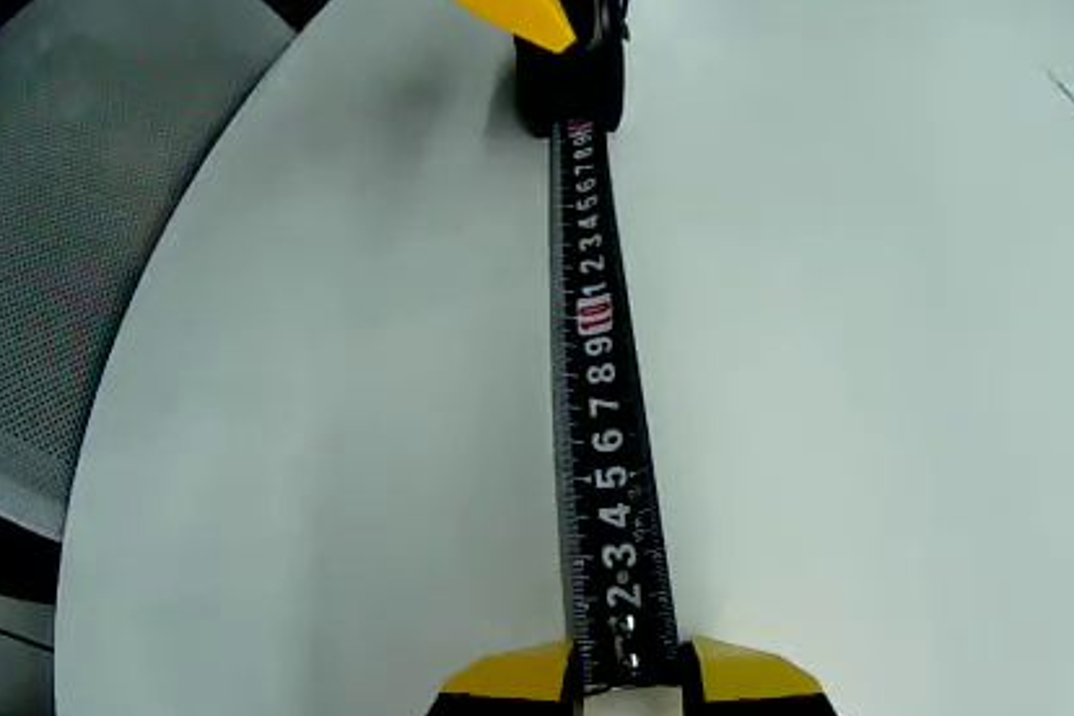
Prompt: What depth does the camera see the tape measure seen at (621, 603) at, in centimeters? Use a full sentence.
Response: The tape measure seen at (621, 603) appears at a camera distance of 11.2 centimeters.

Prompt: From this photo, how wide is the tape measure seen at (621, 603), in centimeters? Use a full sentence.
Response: The real-world width of the tape measure seen at (621, 603) is close to 2.2 centimeters.

